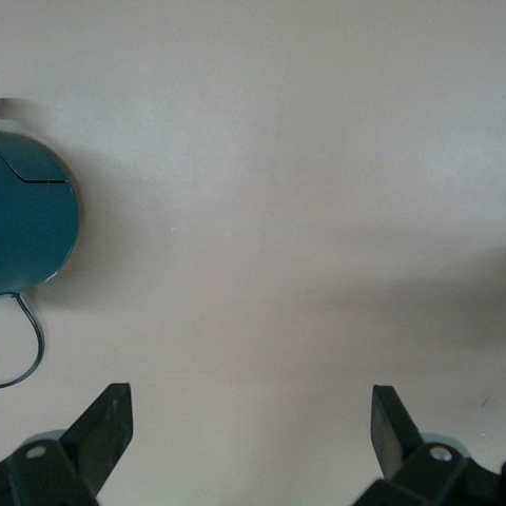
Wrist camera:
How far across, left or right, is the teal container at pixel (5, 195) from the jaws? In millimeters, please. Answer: left by 283 millimeters
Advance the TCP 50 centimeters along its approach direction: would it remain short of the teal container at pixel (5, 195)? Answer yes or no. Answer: no
